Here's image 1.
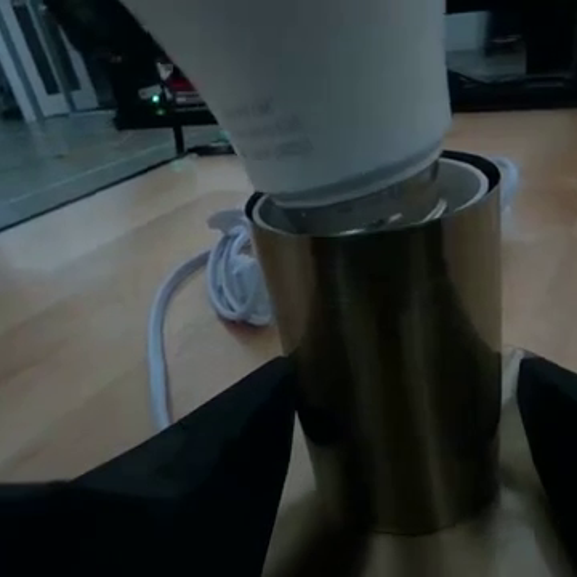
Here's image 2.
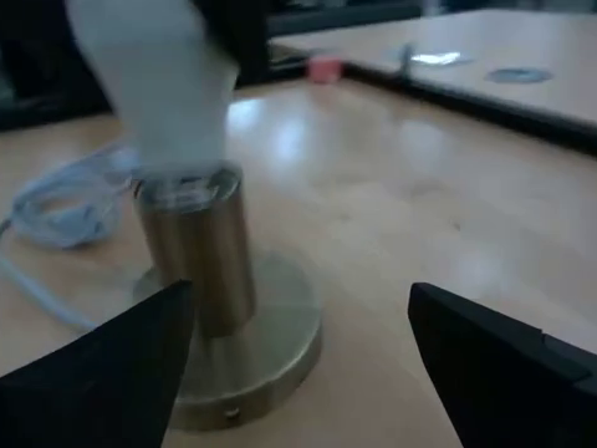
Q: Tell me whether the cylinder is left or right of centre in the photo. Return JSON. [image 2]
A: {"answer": "left"}
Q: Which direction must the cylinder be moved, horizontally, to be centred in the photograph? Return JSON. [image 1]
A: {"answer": "left"}
